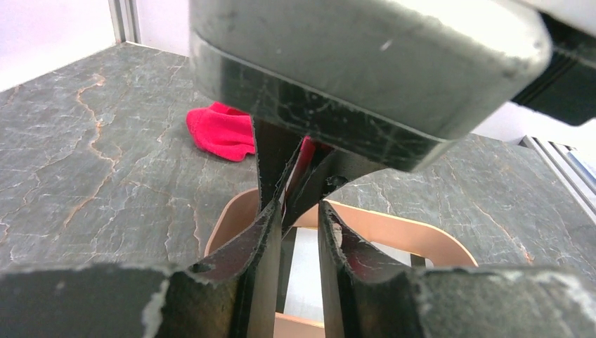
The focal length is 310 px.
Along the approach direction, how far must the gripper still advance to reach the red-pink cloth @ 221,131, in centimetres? Around 15 centimetres
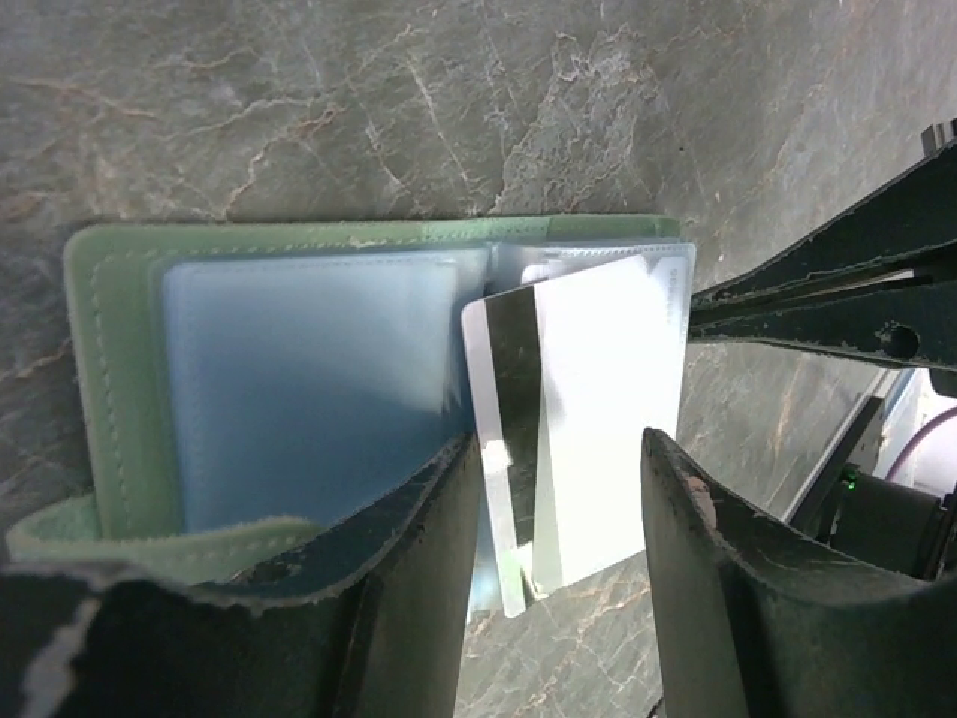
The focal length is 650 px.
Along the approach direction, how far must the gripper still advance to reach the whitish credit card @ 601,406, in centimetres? Around 2 centimetres
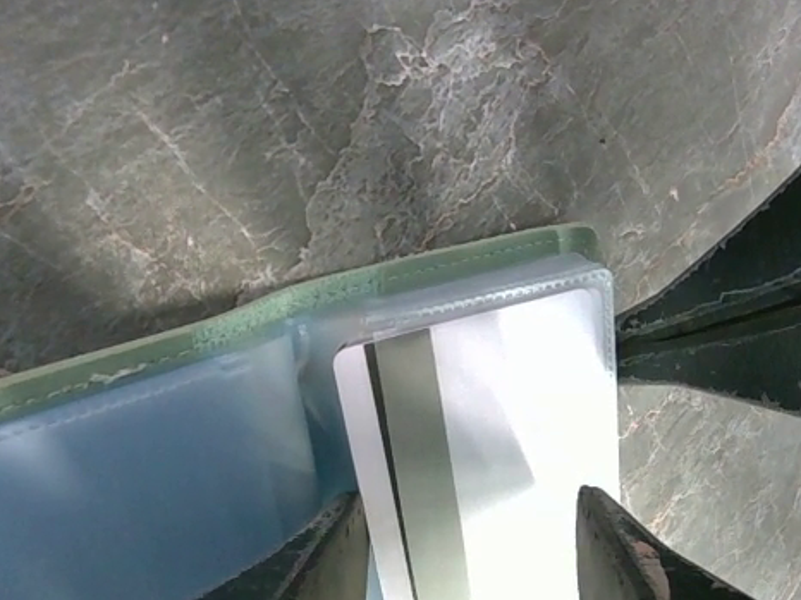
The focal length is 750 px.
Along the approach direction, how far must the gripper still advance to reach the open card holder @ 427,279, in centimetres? Around 4 centimetres
